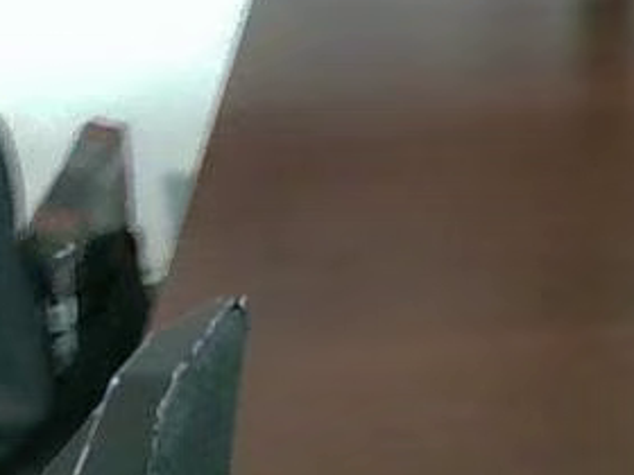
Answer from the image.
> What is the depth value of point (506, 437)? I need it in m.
0.294 m
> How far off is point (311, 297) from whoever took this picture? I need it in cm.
36.8 cm
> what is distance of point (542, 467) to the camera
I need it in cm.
28.3 cm
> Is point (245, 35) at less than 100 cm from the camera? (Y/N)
Y
